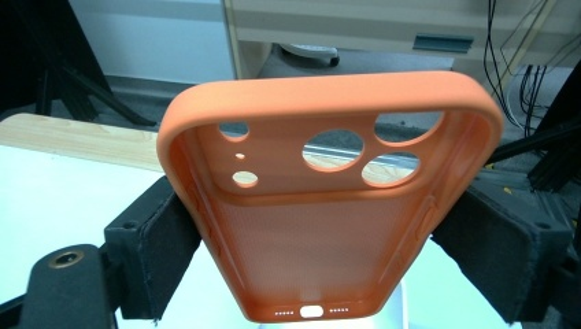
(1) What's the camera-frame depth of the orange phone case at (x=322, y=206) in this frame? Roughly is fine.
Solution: I'd estimate 9 cm.
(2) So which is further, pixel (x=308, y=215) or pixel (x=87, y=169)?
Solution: Pixel (x=87, y=169) sits farther back.
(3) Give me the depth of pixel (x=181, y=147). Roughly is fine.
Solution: The camera is 7 cm from pixel (x=181, y=147).
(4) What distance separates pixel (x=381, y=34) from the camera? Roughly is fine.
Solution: Maybe 122 cm.
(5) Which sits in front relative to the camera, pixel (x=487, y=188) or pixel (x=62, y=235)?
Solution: Pixel (x=487, y=188) is closest.
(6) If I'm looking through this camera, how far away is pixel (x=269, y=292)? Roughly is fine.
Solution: Depth: 16 cm.
